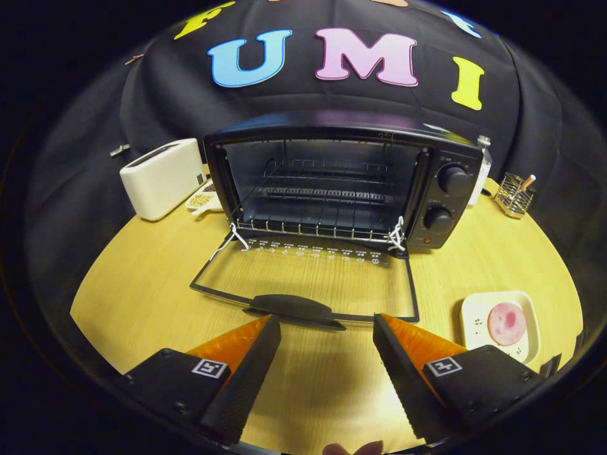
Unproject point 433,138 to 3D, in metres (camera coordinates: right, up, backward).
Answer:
(0.131, 0.110, -0.165)

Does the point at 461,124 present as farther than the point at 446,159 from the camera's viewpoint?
Yes

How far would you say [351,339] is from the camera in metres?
0.19

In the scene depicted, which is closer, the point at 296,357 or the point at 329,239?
the point at 296,357

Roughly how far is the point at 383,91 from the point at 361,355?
2.656 ft

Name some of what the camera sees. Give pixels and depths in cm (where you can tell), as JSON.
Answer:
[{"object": "dark handle", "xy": [294, 308], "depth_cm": 22.4}, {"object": "black toaster oven", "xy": [452, 190], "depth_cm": 18.7}, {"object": "small white plate", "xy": [475, 313], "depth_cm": 17.5}, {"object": "white pop-up toaster", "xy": [162, 178], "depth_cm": 39.5}, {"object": "wire holder", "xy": [515, 194]}, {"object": "clear bottle", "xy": [484, 168]}]

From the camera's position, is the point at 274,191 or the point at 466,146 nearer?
the point at 466,146

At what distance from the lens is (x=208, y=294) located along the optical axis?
249 mm

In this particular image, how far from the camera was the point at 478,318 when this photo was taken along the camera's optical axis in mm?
167

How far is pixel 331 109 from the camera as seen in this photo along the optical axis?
0.61 meters

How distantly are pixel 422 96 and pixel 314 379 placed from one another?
895mm

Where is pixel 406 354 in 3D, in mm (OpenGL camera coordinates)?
(50, -74, -76)

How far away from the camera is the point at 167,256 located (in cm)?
33.0

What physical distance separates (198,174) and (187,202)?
103 mm

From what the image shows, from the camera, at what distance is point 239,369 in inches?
2.81

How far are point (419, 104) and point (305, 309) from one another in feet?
2.62

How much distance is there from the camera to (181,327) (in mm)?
214

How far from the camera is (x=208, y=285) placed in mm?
267
